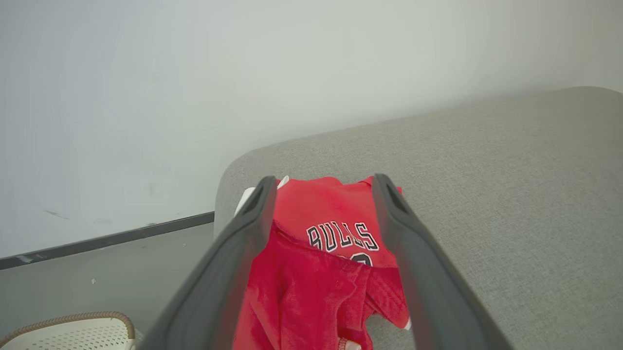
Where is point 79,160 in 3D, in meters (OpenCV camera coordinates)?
(-0.537, -0.028, 0.535)

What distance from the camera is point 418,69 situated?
1.768ft

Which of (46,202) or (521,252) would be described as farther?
(46,202)

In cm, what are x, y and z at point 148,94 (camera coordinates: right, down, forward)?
(-32.2, -15.5, 46.7)

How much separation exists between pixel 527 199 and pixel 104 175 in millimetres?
850

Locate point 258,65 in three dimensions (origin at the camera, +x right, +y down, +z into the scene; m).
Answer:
(-0.104, -0.210, 0.471)

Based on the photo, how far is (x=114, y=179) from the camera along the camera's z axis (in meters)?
0.60

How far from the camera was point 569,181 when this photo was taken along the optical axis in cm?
33.5

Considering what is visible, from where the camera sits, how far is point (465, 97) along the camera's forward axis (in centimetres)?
61.4

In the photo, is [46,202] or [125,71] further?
[46,202]

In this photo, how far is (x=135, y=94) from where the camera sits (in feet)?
1.51

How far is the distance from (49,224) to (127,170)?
1.158 feet

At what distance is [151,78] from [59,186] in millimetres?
414

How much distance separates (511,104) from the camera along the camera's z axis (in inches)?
18.45

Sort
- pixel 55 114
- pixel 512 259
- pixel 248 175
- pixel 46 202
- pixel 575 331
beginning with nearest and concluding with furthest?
pixel 575 331 → pixel 512 259 → pixel 248 175 → pixel 55 114 → pixel 46 202

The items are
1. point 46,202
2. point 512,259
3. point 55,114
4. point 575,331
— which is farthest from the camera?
point 46,202

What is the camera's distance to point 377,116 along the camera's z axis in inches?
24.27

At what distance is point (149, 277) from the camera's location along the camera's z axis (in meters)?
0.62

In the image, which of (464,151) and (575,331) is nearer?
(575,331)

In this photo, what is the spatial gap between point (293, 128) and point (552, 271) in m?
0.51

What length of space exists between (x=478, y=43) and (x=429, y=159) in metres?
0.34

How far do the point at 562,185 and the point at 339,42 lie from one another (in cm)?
42.9

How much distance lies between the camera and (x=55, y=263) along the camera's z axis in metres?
0.65
